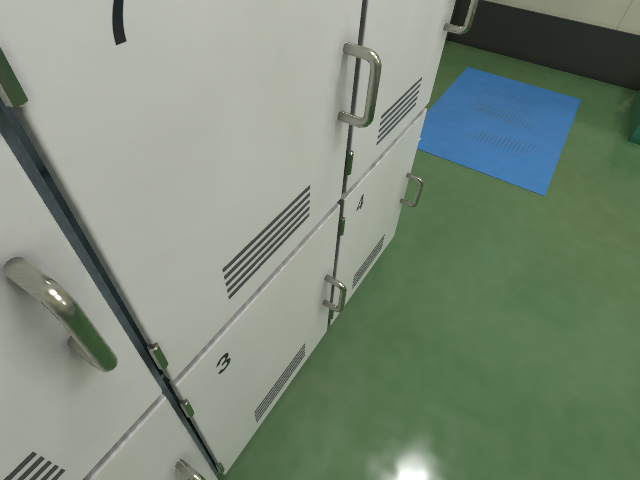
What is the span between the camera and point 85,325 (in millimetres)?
220

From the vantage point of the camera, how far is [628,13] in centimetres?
184.1

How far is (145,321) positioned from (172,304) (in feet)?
0.094

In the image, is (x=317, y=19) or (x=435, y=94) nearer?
(x=317, y=19)

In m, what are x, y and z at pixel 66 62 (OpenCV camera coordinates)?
(-0.124, -0.086, 0.196)

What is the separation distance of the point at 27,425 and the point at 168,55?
262 millimetres

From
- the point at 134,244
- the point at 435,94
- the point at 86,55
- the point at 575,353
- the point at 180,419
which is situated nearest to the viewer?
the point at 86,55

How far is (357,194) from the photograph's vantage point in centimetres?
68.0

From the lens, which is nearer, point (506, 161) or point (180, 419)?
point (180, 419)

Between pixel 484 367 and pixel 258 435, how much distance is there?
553mm

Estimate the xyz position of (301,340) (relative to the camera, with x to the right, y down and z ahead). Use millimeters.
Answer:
(-35, 192, 768)

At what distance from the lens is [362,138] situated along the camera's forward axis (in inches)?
23.12

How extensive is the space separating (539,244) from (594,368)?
0.407 meters

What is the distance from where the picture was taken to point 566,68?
2.095 m

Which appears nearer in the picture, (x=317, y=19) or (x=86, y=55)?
(x=86, y=55)

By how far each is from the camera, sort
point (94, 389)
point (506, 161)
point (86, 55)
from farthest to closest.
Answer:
point (506, 161) → point (94, 389) → point (86, 55)

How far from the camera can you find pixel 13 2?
0.551 ft

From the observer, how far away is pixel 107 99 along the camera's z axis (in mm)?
222

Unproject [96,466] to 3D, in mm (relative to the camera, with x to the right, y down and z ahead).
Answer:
(-208, 210, 373)

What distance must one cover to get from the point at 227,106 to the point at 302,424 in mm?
752

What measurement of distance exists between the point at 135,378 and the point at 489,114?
5.965 ft

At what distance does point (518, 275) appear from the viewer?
3.843 feet

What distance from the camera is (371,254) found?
97.6 cm
